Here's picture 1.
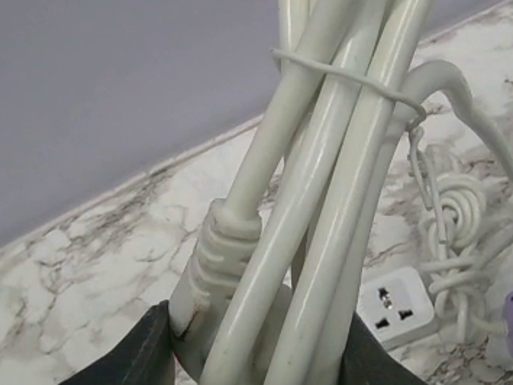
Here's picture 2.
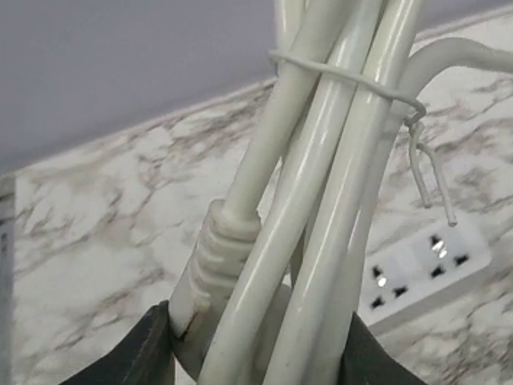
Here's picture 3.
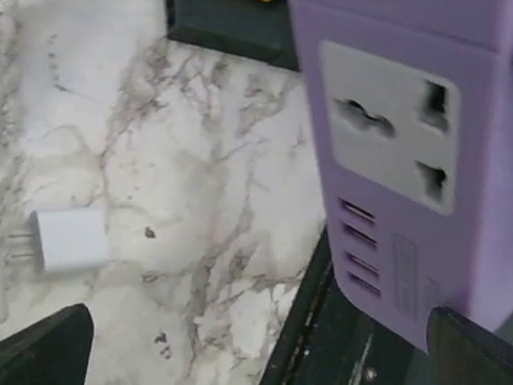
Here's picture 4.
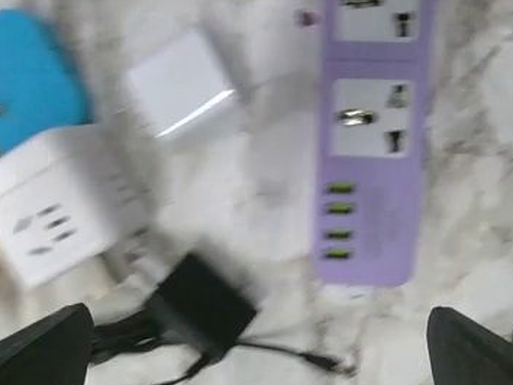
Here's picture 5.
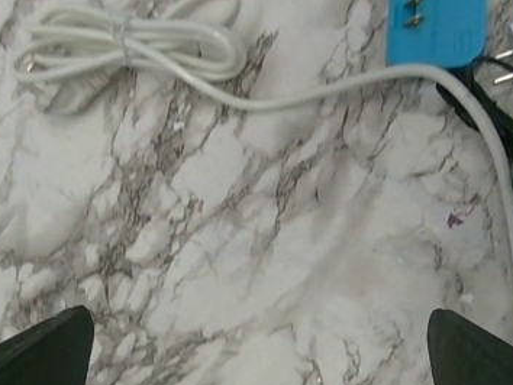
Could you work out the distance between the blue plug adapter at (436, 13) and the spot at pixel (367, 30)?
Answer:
about 4.7cm
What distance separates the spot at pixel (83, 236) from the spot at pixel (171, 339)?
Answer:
about 10.4cm
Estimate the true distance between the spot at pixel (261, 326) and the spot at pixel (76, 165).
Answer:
about 18.8cm
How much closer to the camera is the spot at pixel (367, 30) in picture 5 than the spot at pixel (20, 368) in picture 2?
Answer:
16.5cm
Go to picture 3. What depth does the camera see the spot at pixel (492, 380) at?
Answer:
about 10.0cm
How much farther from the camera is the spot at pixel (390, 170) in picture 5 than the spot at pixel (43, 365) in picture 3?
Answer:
22.8cm
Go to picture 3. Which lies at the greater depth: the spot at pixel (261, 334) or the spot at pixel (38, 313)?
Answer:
the spot at pixel (261, 334)
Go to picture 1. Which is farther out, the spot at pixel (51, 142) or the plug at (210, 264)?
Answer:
the spot at pixel (51, 142)
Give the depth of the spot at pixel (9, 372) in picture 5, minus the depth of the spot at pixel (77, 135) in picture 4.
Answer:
-16.2cm
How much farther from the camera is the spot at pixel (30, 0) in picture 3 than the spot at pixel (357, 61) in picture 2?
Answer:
31.5cm
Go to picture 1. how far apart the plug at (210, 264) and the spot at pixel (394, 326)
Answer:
about 33.2cm
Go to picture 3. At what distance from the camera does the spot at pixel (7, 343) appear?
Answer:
about 11.5cm
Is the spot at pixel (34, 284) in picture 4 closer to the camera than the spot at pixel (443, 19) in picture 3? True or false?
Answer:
false
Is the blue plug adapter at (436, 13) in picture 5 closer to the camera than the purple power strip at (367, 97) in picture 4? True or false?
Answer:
false
